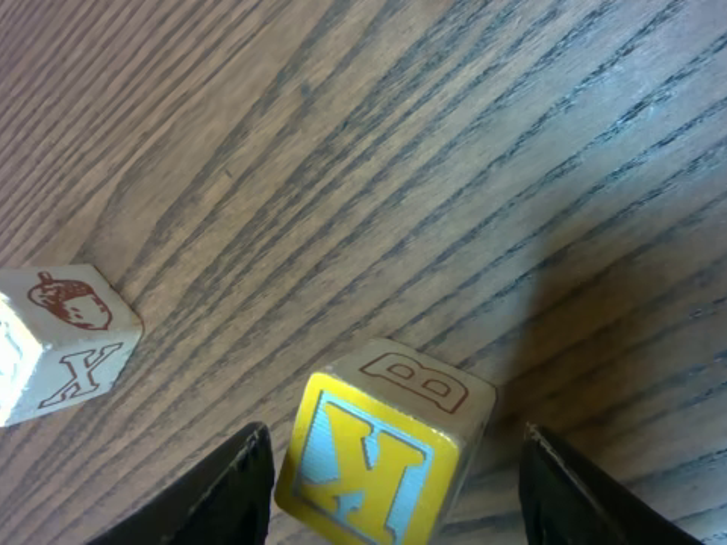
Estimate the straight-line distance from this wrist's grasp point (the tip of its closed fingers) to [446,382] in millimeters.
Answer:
17

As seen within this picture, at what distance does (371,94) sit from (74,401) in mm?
125

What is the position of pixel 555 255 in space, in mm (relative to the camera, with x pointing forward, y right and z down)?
(99, 40, -4)

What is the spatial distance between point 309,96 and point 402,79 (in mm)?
25

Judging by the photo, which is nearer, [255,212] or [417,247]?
[417,247]

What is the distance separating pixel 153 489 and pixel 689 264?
0.160 metres

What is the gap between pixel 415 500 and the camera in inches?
3.25

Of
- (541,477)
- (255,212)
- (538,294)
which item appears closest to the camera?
(541,477)

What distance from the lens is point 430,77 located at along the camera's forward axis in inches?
4.28

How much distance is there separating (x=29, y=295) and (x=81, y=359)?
0.071ft

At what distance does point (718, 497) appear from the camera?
8.8 cm

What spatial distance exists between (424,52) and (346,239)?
47 millimetres

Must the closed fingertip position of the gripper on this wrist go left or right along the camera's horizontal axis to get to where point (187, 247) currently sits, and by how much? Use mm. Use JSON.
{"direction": "left", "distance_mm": 56}

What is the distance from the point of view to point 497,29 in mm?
101

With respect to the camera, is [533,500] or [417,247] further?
[417,247]

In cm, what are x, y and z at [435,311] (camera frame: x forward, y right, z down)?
(11.2, 1.7, 0.9)

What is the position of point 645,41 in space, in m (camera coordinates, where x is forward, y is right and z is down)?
(0.089, 0.054, -0.044)

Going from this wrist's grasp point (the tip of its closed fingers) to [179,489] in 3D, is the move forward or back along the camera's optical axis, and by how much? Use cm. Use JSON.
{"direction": "back", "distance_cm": 2.7}

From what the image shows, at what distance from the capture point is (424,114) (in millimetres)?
110

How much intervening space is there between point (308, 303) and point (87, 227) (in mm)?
86

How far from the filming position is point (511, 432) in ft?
0.346

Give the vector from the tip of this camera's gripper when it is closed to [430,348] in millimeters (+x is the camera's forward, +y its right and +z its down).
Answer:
(18, 10, -17)

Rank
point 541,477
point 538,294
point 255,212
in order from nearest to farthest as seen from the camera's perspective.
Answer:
point 541,477, point 538,294, point 255,212

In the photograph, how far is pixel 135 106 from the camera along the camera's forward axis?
0.493ft

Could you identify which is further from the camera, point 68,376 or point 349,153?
point 68,376

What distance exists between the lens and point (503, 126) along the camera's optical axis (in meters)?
0.102

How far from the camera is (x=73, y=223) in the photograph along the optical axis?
166 mm
